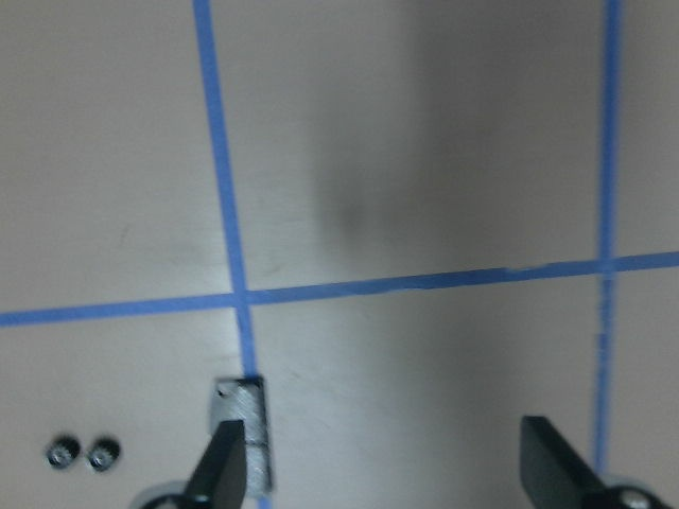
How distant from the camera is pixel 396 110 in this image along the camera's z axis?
0.303 m

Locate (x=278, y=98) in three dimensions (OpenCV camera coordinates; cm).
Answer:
(-3.9, -9.7, 30.1)

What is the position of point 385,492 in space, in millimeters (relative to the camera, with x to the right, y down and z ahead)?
(31, 171, 355)

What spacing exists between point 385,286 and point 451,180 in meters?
0.080

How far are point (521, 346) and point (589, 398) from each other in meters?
0.063

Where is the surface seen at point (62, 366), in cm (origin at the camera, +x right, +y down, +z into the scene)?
(-19.1, 7.5, 33.6)

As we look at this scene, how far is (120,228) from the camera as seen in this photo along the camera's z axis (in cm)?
31.7

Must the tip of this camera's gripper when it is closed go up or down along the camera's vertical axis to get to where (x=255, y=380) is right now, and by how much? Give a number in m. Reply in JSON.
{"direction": "down", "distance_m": 0.027}

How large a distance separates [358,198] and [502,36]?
0.129m

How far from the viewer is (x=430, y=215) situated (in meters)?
0.316

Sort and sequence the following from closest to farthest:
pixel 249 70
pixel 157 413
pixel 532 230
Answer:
pixel 249 70 < pixel 532 230 < pixel 157 413

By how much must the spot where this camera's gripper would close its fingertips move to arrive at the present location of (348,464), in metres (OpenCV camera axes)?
(-0.008, 0.091, 0.191)

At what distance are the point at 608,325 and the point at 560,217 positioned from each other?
3.24 inches

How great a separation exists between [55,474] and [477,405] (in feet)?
1.000

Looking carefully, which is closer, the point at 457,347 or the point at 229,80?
the point at 229,80

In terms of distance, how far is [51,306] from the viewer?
327 millimetres

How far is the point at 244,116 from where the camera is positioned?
0.995 feet

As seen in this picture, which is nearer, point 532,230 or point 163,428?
point 532,230

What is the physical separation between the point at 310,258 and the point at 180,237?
0.278 ft

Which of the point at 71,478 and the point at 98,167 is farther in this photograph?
the point at 71,478

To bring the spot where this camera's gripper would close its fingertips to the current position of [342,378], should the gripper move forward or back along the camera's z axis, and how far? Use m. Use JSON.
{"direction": "forward", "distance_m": 0.177}

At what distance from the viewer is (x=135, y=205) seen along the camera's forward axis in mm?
314

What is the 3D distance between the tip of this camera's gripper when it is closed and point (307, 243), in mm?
176

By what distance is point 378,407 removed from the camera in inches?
13.46

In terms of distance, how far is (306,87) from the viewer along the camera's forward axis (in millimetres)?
300

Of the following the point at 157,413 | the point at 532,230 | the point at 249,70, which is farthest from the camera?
the point at 157,413

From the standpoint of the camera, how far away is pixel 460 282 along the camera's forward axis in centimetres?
32.4
